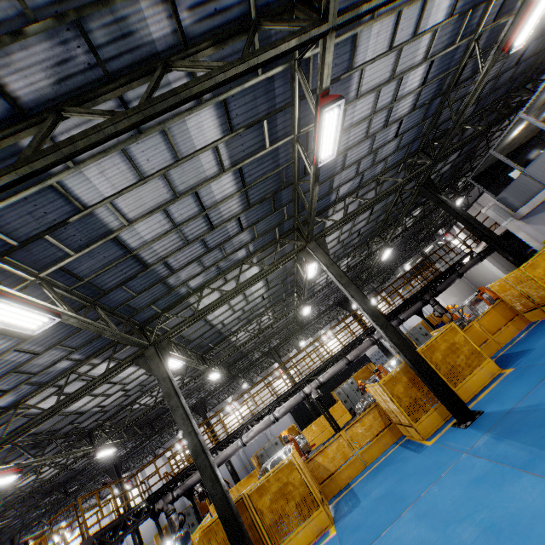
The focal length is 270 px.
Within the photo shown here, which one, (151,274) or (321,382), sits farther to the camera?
(321,382)

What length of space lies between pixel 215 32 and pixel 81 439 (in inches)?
842

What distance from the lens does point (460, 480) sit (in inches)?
249

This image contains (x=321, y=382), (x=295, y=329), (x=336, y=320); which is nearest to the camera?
(x=321, y=382)

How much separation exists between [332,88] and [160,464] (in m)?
43.2

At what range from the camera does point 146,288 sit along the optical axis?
30.5ft

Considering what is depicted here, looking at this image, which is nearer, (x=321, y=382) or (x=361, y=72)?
(x=361, y=72)

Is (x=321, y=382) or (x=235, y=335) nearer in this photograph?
(x=321, y=382)

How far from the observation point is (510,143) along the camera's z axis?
49.3 ft

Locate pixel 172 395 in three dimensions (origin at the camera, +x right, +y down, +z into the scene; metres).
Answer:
(-3.44, 4.23, 9.38)

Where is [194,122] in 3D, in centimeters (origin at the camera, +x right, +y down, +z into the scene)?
(-170, -329, 596)

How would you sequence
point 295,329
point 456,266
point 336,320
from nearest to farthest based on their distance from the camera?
point 456,266, point 295,329, point 336,320

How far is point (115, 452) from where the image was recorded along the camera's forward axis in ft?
78.0

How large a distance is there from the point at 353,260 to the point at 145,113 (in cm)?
2017

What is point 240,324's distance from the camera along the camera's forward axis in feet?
59.0

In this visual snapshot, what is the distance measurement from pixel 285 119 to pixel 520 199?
46.4 feet

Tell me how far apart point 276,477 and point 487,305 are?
16179mm

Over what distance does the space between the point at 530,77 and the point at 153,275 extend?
22020 millimetres

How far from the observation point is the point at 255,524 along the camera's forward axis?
887 cm

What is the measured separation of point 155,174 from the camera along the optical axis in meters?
6.28

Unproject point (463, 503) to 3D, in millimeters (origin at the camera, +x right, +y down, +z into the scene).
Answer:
(3944, 4769, 5621)

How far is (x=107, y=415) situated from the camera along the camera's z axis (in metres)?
16.3

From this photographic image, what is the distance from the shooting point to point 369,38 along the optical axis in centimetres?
698
